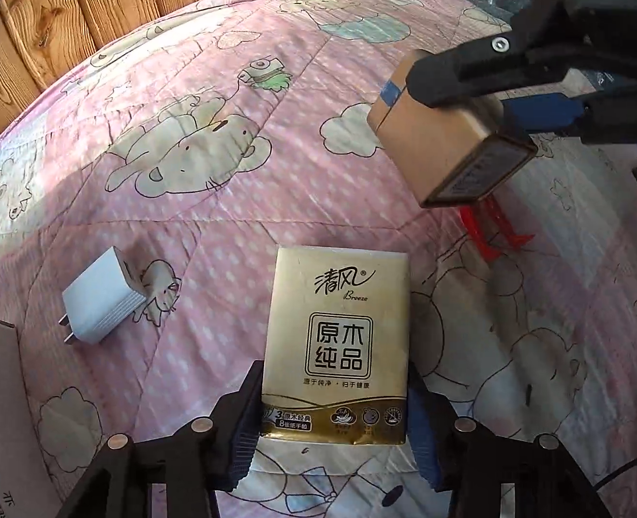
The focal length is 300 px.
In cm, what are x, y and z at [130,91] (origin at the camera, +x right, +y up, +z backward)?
(-17.7, 16.2, -20.5)

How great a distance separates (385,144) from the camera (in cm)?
11.8

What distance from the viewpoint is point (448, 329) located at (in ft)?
0.419

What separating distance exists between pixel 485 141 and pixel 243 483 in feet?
0.530

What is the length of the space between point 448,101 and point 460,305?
9.5cm

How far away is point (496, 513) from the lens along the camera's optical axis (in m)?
0.036

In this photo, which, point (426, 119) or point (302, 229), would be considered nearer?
point (426, 119)

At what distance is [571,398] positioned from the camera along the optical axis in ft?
0.365

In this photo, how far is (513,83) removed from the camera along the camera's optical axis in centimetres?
6.1

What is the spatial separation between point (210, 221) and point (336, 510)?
6.00 inches

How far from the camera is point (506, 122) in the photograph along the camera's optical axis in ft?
0.267

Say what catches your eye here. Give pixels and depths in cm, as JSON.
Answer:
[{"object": "pink quilt", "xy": [217, 194], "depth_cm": 15.5}, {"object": "gold tissue pack", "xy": [335, 344], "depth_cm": 9.9}, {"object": "white charger plug", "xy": [101, 303], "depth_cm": 11.2}]

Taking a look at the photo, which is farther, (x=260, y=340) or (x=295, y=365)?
(x=260, y=340)

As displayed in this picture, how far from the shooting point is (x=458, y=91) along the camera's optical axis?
76mm

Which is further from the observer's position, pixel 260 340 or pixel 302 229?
pixel 302 229

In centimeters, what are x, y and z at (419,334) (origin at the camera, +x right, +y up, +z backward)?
(4.6, -3.4, -12.7)

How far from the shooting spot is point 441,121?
8.9 centimetres

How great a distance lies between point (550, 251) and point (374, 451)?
0.523ft
